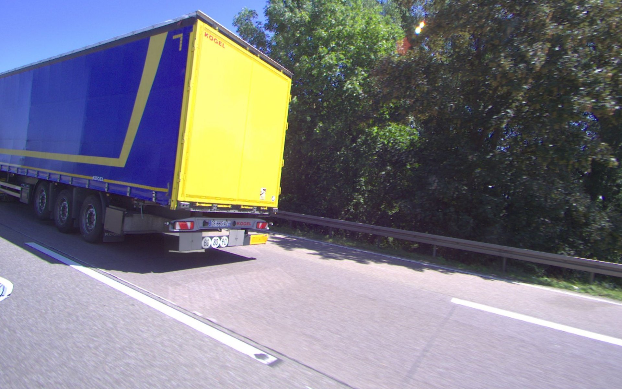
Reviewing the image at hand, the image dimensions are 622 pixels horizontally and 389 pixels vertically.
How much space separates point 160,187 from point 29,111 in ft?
21.0

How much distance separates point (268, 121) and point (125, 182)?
2.88 m

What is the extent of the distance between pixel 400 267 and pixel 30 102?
1066 cm

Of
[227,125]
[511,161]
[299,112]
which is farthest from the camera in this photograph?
[511,161]

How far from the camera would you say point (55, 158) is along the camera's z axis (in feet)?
24.8

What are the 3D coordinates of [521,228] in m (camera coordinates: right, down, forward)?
(7.20, 0.82, 10.99)

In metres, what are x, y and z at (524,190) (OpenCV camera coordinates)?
(6.30, -0.38, 9.51)

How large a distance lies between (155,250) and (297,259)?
10.1 feet

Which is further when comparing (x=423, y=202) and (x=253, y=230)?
(x=423, y=202)

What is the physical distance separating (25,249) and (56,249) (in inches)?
16.4

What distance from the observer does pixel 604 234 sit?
11.1 m

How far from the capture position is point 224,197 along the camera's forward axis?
15.4 ft

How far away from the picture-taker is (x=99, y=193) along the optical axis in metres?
6.44

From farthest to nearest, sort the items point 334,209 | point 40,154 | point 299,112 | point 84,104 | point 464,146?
point 334,209
point 464,146
point 40,154
point 84,104
point 299,112

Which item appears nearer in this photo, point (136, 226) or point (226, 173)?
point (226, 173)

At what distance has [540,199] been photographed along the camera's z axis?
1006 centimetres

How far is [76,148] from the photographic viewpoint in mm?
7051

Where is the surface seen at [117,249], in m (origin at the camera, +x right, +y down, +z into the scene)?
(-3.64, 0.83, 5.96)

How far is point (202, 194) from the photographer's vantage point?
465 cm

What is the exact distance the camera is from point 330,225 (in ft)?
40.5

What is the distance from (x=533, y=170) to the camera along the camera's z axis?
469 inches

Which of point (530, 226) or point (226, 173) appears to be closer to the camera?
point (226, 173)

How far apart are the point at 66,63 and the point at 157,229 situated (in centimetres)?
514
